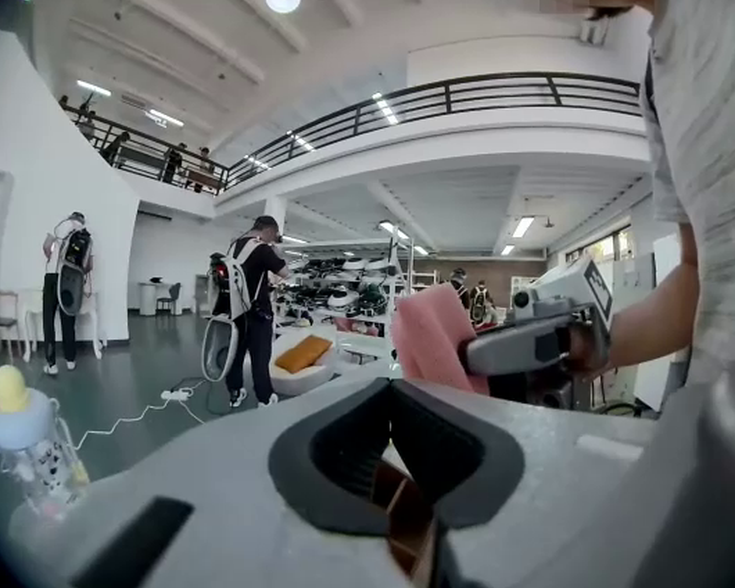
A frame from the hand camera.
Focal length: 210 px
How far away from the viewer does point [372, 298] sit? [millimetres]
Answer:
Roughly 2419 mm.
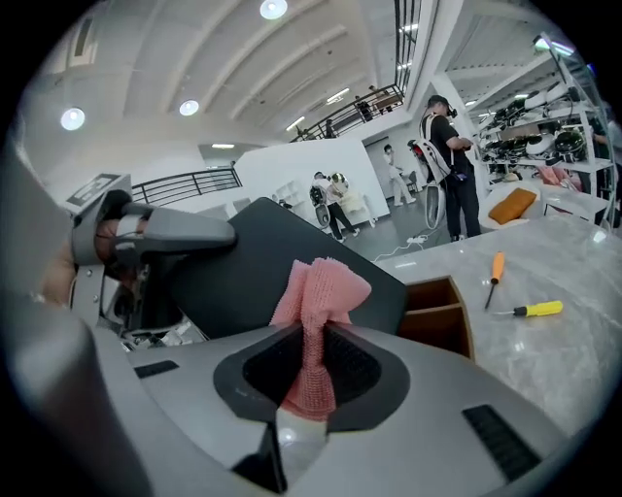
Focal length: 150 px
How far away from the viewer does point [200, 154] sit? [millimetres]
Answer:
Roughly 3539 mm.
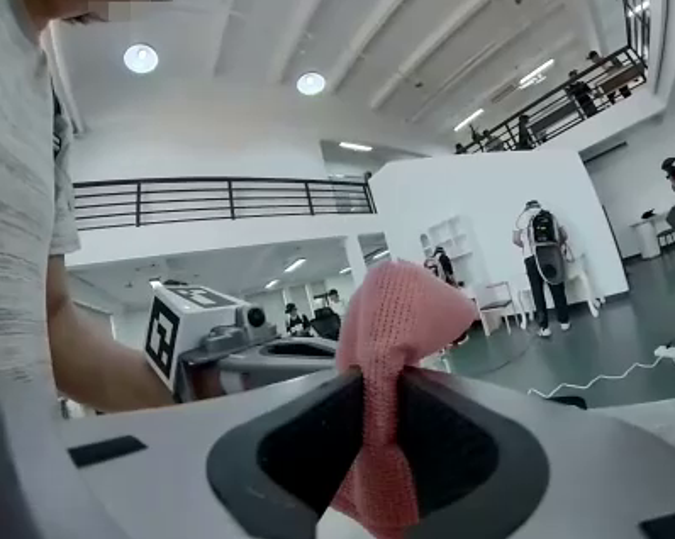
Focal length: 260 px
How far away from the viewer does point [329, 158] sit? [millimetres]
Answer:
Roughly 5844 mm.
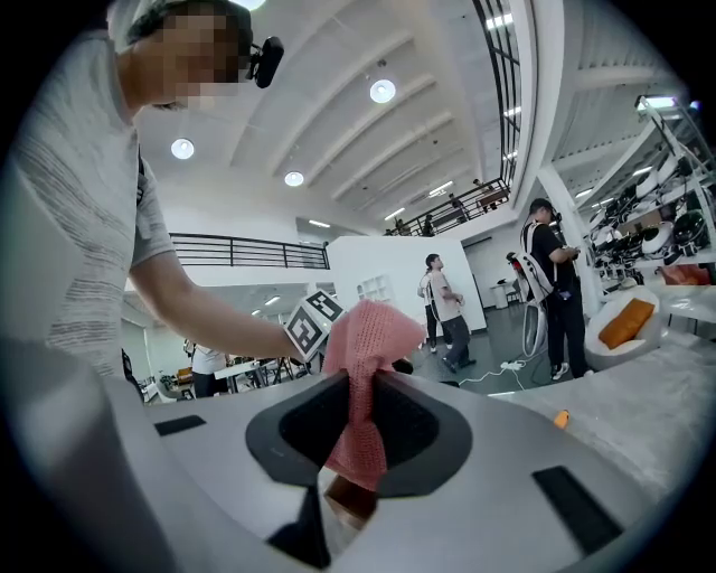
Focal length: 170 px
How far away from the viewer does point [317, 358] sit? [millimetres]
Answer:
Roughly 219 mm.
